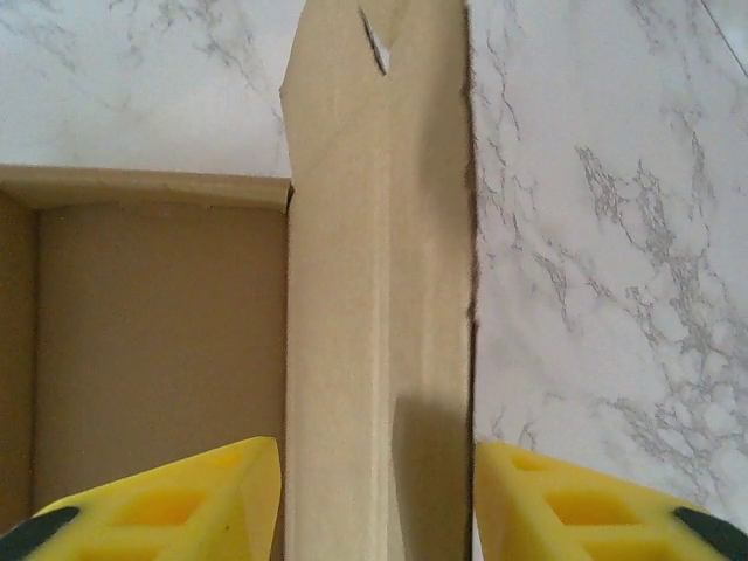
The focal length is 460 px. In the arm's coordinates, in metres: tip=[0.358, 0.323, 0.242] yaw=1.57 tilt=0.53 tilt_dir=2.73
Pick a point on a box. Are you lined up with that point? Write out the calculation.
Box: pixel (159, 339)
Going straight down, the gripper lands at: (304, 353)
Offset right in the image ≈ -0.093 m
Offset up in the image ≈ 0.010 m
Image right, in the arm's axes = (cos(yaw), sin(yaw)) = (cos(1.57), sin(1.57)) = (0.001, 1.000)
Image up, in the arm's axes = (-sin(yaw), cos(yaw)) = (-1.000, 0.001)
Move = offset right · image right + offset up · image up = -0.093 · (0.001, 1.000) + 0.010 · (-1.000, 0.001) = (-0.010, -0.093) m
New position = tip + move = (0.358, 0.323) + (-0.010, -0.093) = (0.348, 0.230) m
Distance to move = √((-0.010)² + (-0.093)²) = 0.094 m
Lined up (within 0.02 m)? 0.094 ≥ 0.02, so no
